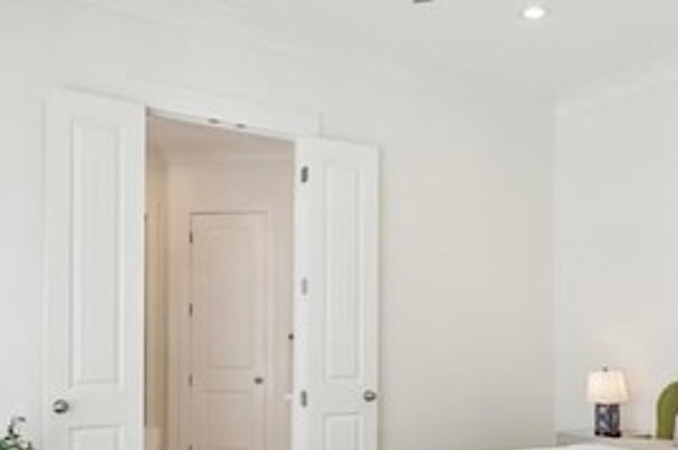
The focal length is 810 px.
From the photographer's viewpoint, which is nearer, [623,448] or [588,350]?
[623,448]

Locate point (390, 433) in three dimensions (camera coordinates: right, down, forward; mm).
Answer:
(312, 1256, 4754)

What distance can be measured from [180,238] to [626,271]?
399 cm

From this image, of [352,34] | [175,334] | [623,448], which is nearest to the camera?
[623,448]

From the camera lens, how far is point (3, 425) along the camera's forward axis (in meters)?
3.73

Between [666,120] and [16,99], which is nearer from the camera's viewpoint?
[16,99]

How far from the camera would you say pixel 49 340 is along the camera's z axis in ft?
12.6

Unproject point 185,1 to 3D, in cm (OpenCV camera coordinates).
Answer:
(-72, -107, 433)

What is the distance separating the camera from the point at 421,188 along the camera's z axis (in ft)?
16.7

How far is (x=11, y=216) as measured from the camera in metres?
3.89

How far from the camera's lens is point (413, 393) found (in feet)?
15.9

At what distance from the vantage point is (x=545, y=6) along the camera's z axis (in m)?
4.21

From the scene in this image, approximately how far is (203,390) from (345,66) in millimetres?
3493

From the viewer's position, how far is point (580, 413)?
5.20 meters

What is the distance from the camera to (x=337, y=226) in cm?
466

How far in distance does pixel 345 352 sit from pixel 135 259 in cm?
125

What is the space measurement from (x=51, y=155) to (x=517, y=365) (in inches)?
121

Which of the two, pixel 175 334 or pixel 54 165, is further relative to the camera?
pixel 175 334

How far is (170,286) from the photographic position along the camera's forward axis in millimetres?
7411

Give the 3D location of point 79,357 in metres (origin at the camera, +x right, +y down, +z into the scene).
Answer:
(-1.18, 0.63, 3.88)

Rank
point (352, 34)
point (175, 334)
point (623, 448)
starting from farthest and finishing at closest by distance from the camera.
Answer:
point (175, 334)
point (352, 34)
point (623, 448)

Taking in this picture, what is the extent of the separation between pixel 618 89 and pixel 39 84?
3347 mm

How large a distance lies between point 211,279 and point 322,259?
9.50ft
